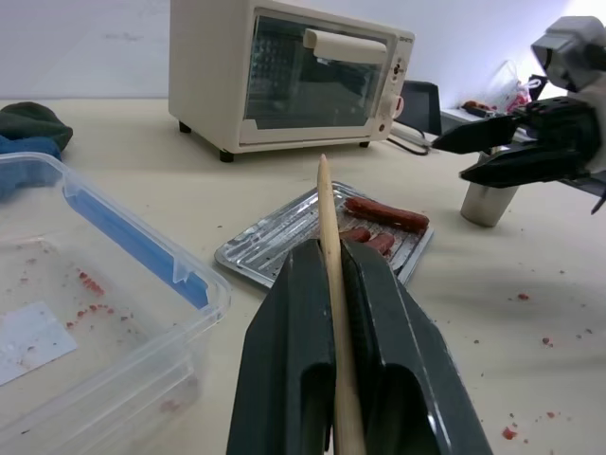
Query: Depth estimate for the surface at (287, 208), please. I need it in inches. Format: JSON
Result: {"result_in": 15.5}
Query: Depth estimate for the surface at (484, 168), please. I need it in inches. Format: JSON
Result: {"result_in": 12.5}
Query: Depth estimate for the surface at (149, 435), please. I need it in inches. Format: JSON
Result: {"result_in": 6.7}
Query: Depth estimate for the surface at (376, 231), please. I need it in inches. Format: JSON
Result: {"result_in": 15.4}
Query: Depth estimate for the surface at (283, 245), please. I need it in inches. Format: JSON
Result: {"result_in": 13.0}
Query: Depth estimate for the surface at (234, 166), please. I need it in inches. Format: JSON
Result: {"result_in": 19.2}
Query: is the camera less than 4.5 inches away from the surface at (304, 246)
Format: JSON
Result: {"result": true}
